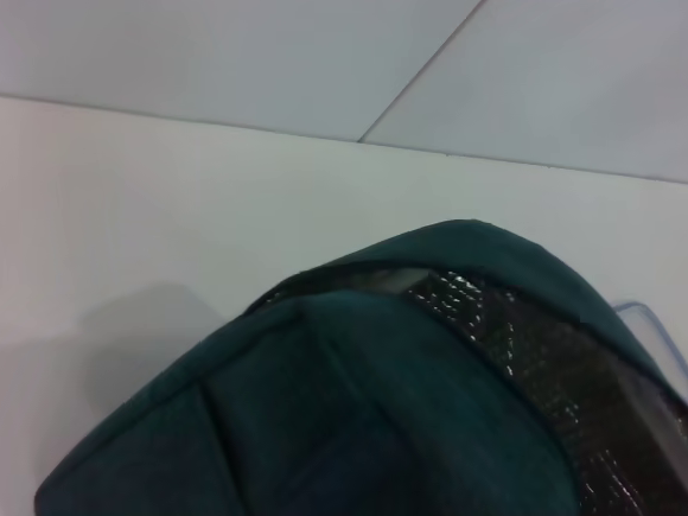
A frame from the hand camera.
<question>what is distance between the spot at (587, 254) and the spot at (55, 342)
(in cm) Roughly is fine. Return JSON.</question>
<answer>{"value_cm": 45}</answer>
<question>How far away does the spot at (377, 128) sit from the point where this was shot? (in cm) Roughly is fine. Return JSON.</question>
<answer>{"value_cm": 51}</answer>
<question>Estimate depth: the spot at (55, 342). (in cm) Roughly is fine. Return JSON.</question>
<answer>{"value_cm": 33}</answer>
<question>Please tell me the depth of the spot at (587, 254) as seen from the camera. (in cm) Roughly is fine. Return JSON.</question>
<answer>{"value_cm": 62}</answer>
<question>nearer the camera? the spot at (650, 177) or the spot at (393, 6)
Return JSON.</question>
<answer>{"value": "spot at (393, 6)"}</answer>
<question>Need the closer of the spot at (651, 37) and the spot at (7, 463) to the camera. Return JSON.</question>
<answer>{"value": "spot at (7, 463)"}</answer>
